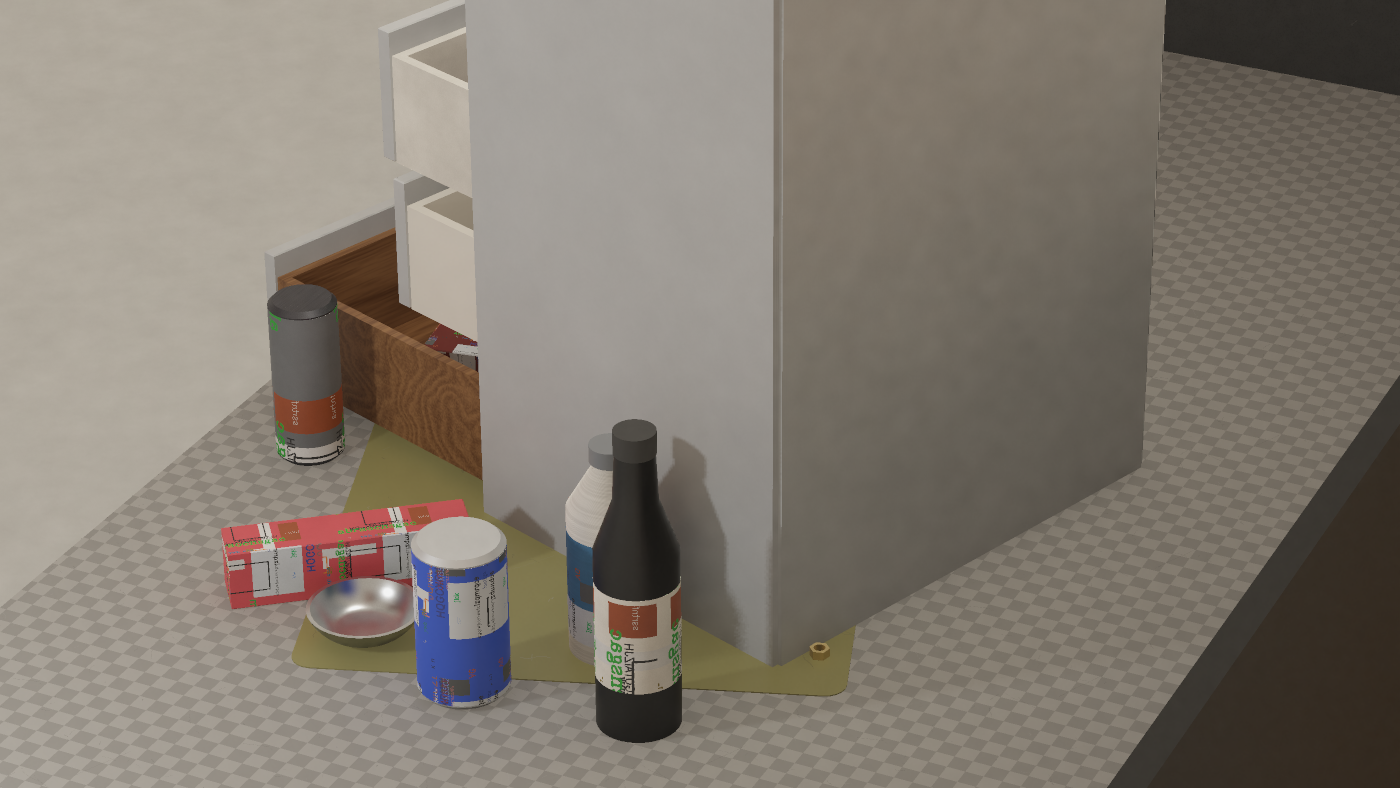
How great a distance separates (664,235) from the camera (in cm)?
289.4

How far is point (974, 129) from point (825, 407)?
0.720 ft

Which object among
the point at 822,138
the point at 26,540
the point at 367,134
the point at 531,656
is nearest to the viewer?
the point at 822,138

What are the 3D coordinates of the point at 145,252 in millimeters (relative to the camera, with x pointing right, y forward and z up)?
(-650, 4935, 166)

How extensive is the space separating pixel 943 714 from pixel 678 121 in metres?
0.46

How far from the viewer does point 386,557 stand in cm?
305.7

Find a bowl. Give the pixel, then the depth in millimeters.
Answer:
(362, 611), 3038 millimeters

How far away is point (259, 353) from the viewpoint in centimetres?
471.8

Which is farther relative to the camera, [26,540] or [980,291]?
[26,540]

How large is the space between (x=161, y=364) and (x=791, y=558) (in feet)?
6.17

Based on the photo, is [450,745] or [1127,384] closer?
[450,745]

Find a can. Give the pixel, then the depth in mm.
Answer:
(306,374), 3187 mm

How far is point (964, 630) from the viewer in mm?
3020

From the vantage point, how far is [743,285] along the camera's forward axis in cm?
285.1

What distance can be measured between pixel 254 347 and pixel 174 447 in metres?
0.23

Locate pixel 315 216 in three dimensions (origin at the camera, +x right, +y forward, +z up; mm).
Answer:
(-458, 5014, 212)

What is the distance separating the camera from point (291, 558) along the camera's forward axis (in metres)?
3.04

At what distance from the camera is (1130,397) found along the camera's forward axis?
10.417 feet

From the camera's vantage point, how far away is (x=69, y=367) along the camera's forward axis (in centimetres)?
469.2
